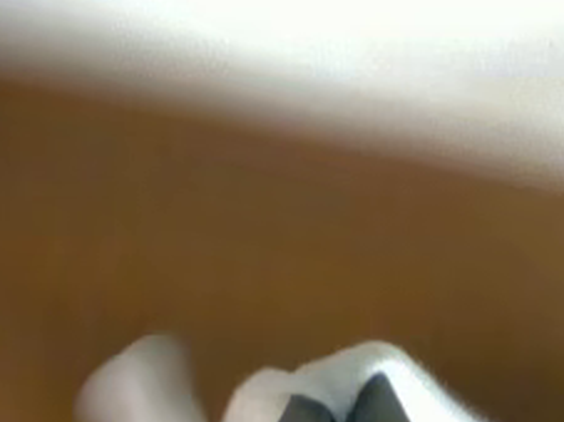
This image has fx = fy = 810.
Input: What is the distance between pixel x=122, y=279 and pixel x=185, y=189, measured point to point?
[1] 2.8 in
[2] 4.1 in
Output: 1
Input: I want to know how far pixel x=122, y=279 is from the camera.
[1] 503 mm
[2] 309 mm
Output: 1
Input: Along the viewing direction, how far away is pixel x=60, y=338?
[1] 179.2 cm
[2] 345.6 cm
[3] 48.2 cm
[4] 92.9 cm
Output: 3
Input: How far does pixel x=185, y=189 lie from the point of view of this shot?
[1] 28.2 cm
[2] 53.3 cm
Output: 2
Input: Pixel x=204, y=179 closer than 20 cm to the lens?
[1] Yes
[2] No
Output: 2
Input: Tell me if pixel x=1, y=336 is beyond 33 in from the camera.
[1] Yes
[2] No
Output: 2
